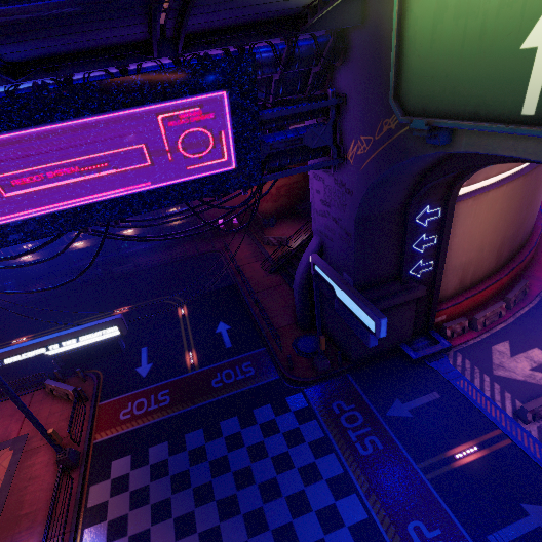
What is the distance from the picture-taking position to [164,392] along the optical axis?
18.6 m

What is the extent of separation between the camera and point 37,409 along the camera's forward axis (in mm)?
18454

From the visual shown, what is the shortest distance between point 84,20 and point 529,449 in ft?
65.3

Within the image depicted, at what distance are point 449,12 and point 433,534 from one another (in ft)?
50.7

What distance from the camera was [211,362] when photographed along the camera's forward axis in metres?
20.2

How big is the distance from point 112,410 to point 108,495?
16.2 ft

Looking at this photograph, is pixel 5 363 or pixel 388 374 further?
pixel 388 374

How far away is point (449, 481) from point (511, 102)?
13347 millimetres

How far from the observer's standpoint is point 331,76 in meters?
13.3

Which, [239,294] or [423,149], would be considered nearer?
[423,149]

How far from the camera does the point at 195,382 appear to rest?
19.0 meters

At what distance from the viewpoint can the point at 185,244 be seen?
36.3 meters

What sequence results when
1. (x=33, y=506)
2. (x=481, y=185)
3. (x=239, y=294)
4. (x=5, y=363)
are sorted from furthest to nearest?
(x=239, y=294), (x=481, y=185), (x=33, y=506), (x=5, y=363)

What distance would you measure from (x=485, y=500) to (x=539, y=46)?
14.3 metres

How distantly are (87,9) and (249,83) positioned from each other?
5.69m

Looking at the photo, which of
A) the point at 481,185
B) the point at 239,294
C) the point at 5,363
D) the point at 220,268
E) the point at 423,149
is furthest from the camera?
the point at 220,268

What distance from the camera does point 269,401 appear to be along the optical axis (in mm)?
17116

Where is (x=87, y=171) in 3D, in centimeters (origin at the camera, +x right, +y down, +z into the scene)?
(-589, -314, 1054)

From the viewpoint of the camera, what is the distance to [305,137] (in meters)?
13.2

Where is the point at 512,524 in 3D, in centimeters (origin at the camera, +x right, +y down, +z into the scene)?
(853, 898, 1140)

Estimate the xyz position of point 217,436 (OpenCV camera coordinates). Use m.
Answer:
(-2.69, 8.26, 15.69)

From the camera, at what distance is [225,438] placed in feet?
51.0

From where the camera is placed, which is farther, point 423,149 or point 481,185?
point 481,185
